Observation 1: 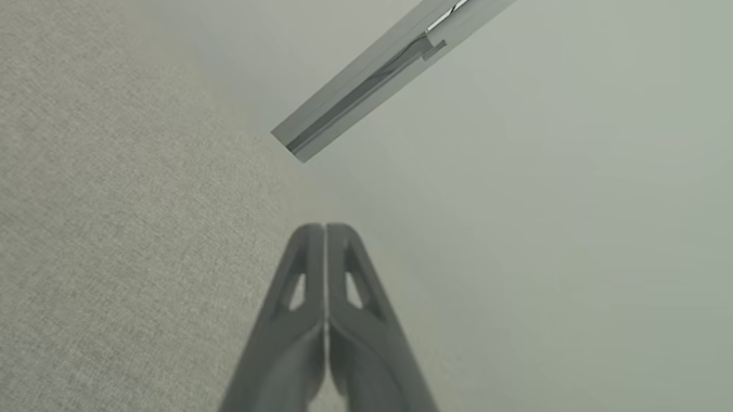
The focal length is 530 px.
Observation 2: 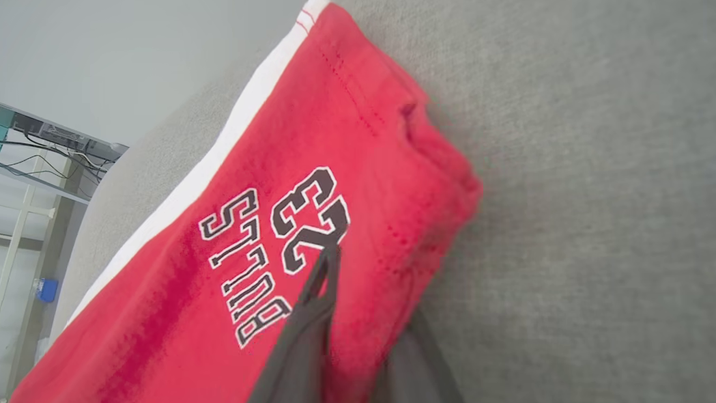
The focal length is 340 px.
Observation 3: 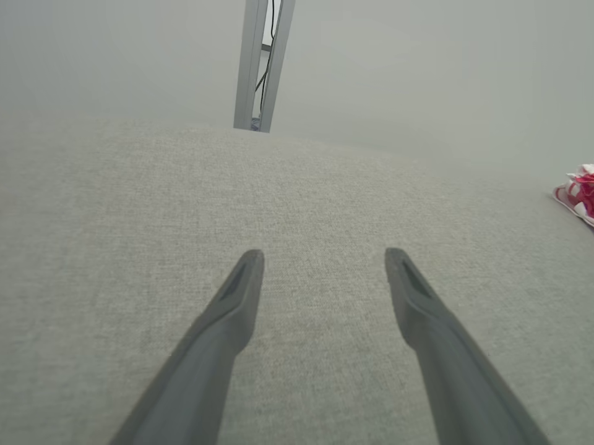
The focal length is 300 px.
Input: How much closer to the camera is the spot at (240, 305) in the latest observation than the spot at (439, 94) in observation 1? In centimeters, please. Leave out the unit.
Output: 61.2
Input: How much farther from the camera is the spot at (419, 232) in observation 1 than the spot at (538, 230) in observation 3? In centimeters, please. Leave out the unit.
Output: 55.5
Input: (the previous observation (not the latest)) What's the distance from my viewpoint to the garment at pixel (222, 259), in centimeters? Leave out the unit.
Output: 14.8
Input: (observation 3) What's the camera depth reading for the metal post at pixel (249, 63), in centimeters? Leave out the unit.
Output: 49.6
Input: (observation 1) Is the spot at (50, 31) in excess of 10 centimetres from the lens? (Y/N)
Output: Y
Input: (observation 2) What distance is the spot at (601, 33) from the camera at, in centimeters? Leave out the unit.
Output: 10.1
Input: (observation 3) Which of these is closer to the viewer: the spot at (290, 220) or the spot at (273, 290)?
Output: spot at (273, 290)
